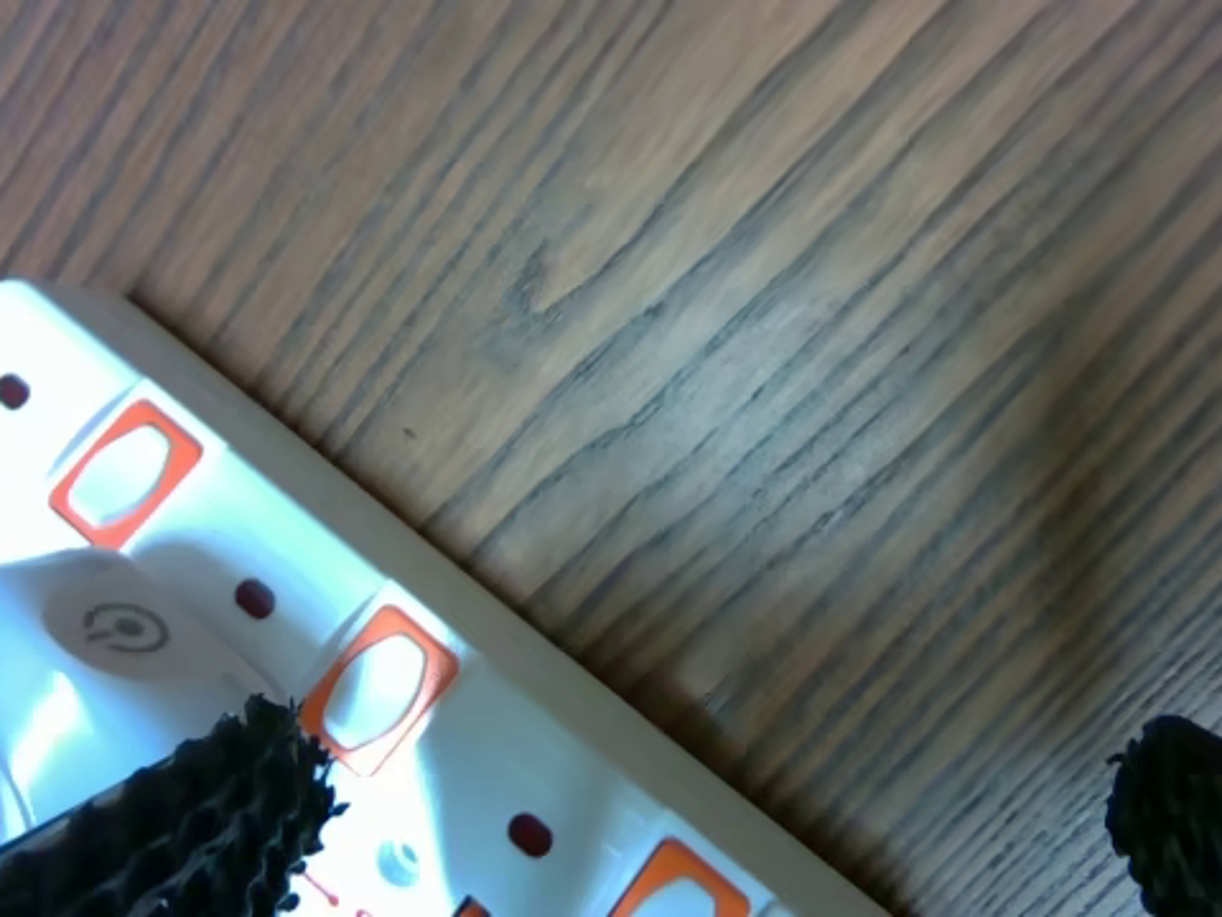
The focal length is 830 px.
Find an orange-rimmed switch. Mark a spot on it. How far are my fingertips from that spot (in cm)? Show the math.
Where the fingertips would meet: at (736, 757), depth ≈ 9.5 cm
Orange-rimmed switch: at (143, 457), depth ≈ 12.9 cm
Ahead = object depth − fingertip depth = 12.9 − 9.5 = 3.4 cm
Right of the fingertips ≈ -9.4 cm
Down from the fingertips ≈ -3.4 cm
Straight-line distance = √(ahead² + right² + down²) = √(3.4² + (-9.4)² + (-3.4)²) = 10.6 cm
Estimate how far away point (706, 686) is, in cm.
13.5
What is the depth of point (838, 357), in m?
0.128
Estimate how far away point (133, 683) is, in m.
0.098
